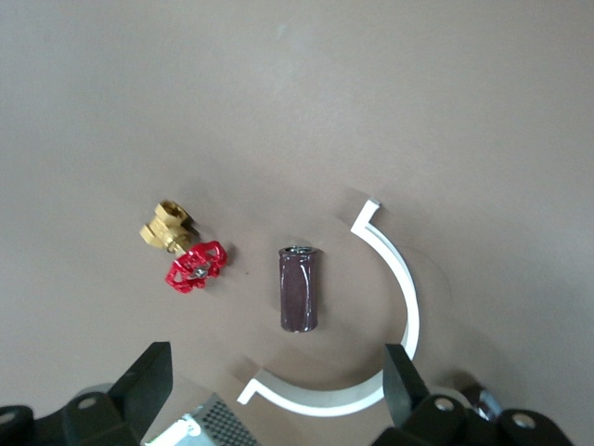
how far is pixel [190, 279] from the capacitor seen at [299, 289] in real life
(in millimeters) about 89 millimeters
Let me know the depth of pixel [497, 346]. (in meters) about 0.263 meters
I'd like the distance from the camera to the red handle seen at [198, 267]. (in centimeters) about 27.9 centimeters
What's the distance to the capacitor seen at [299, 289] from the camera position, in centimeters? about 27.4 centimeters
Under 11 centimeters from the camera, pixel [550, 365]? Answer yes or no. no
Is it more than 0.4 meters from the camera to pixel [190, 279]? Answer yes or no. no
